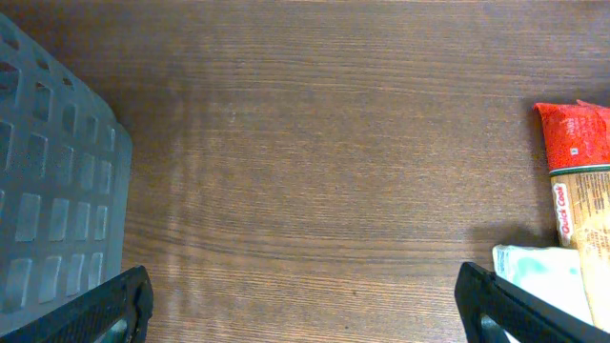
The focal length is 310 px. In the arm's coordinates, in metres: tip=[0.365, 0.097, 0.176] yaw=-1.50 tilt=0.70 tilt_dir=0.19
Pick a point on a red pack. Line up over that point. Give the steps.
Red pack: at (575, 123)
Spot straight below the gripper: (325, 259)
Offset right in the image ≈ 0.213 m
Offset up in the image ≈ 0.113 m
Image right, in the arm's axes = (cos(yaw), sin(yaw)) = (cos(-1.50), sin(-1.50)) = (0.071, -0.997)
Image up, in the arm's axes = (-sin(yaw), cos(yaw)) = (0.997, 0.071)
Move = offset right · image right + offset up · image up = 0.213 · (0.071, -0.997) + 0.113 · (0.997, 0.071) = (0.128, -0.204) m
Target = tip + move = (0.365, 0.097) + (0.128, -0.204) = (0.493, -0.107) m
Length of the move = √(0.128² + (-0.204)²) = 0.241 m
Lined up to begin with (within 0.02 m)? 0.241 ≥ 0.02, so no
